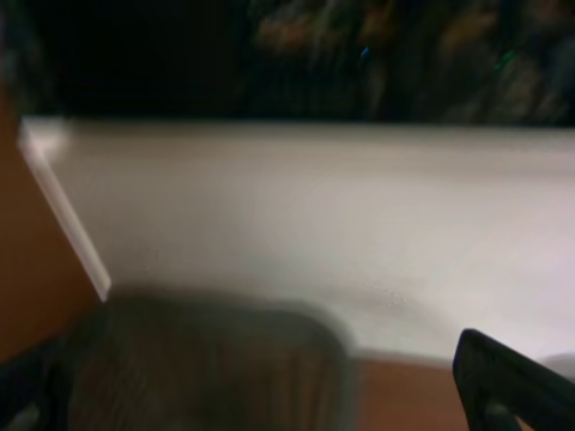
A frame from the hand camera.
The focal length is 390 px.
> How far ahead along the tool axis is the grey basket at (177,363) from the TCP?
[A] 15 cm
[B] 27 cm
[B] 27 cm
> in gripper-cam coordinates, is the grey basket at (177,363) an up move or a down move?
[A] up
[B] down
[B] down
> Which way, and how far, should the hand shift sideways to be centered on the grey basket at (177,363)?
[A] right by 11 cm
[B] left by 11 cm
[B] left by 11 cm
